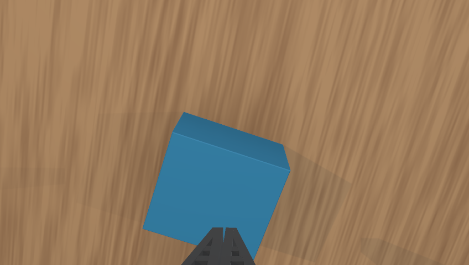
How far do I shift left or right to line up with the spot at 22,210? Round it.

left by 12 centimetres

from the fingertips, is the block under 5 centimetres away

yes

The distance from the gripper fingertips to the spot at 243,69 is what? Round it.

approx. 9 centimetres

In the gripper frame, where vertically is the spot at 107,11 compared with the gripper's line of pointing? Round it.

up by 9 centimetres

Along the gripper's pointing direction, how far is the fingertip plane from the spot at 22,210? Round it.

approx. 8 centimetres

